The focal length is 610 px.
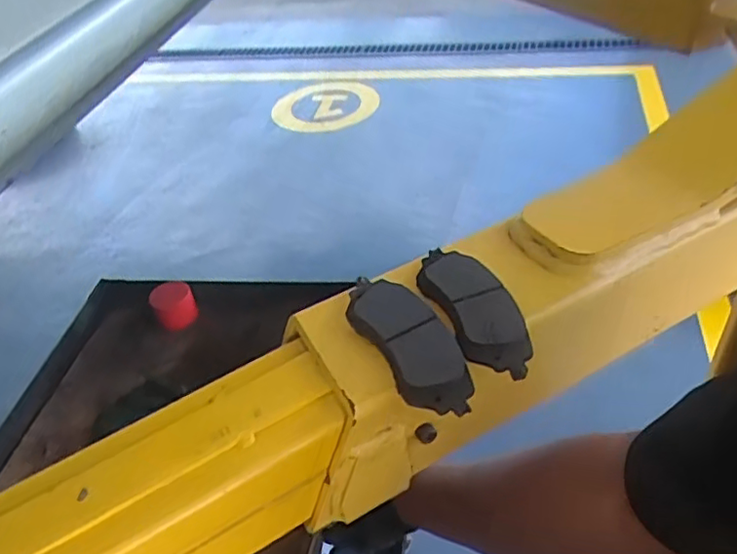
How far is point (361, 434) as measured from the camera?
35.8 cm

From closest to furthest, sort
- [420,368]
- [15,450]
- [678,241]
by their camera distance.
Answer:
[420,368]
[678,241]
[15,450]

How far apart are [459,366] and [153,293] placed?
2.351ft

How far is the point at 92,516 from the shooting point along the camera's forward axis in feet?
1.092

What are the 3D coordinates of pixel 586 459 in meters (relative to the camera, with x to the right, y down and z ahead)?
(0.152, 0.128, 0.426)

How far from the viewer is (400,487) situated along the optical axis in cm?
40.9

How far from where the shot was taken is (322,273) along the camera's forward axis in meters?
2.692

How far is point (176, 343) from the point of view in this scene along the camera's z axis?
94.3 centimetres

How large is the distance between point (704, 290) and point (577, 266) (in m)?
0.142

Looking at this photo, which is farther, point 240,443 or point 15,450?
point 15,450

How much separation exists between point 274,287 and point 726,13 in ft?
2.784

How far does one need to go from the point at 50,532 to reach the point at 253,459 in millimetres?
112

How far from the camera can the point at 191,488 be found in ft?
1.132

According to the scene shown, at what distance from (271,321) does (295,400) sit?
0.566m

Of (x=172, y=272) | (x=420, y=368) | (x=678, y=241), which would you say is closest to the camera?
(x=420, y=368)

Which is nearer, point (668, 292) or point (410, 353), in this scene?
point (410, 353)

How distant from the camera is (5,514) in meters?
0.337

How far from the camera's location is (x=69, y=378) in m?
0.878

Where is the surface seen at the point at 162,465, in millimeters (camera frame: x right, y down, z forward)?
(-118, 108, 350)

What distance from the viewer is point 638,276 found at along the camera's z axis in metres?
0.424

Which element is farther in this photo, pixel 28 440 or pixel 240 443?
pixel 28 440

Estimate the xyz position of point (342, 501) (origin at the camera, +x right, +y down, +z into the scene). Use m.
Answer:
(-0.016, 0.143, 0.387)

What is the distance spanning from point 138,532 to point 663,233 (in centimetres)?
38.1
